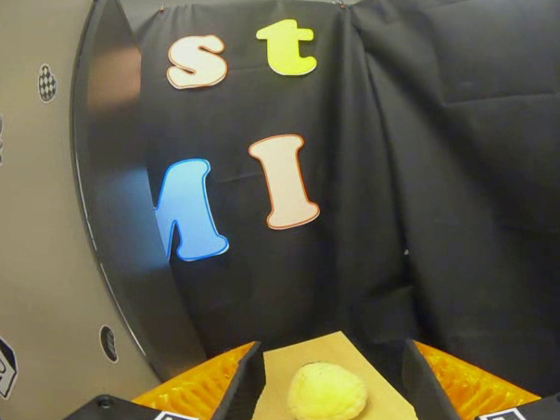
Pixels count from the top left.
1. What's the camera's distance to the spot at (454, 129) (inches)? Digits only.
24.1
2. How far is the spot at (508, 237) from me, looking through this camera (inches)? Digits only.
20.5
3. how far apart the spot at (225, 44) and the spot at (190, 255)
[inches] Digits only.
29.1
